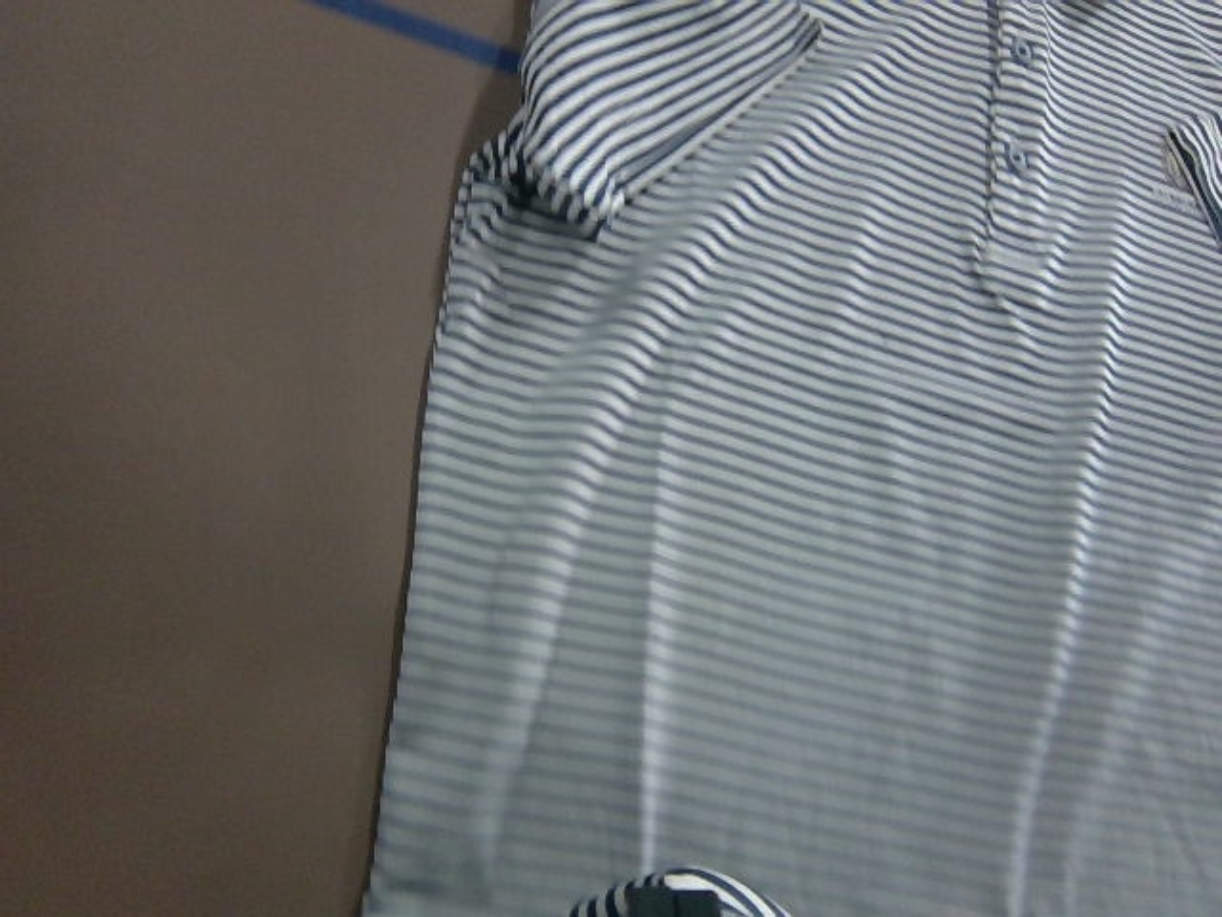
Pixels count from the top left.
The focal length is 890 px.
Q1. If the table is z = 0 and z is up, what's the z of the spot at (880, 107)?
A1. 0.000 m

